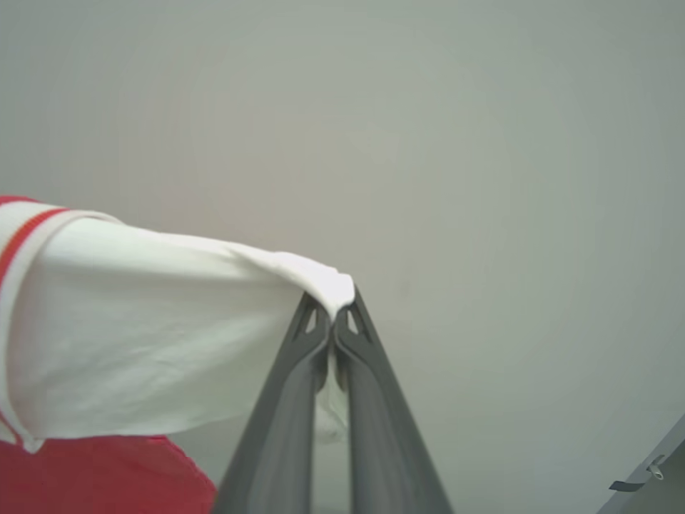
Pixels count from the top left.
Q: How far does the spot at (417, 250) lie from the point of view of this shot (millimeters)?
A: about 360 millimeters
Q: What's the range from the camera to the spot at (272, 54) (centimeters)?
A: about 29.3 centimeters
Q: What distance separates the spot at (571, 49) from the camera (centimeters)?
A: about 28.9 centimeters
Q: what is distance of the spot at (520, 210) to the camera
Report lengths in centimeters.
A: about 33.8 centimeters
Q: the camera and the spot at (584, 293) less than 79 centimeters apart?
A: yes
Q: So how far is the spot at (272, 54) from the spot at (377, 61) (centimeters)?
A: about 9.0 centimeters
